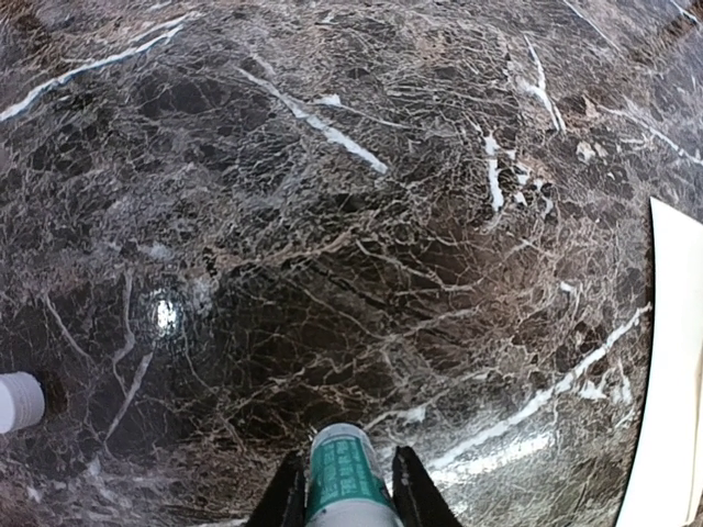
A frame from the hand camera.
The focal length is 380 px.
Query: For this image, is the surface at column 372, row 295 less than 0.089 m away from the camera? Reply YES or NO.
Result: NO
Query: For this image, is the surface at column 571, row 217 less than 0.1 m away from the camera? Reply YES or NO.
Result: NO
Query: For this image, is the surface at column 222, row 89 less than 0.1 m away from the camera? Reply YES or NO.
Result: NO
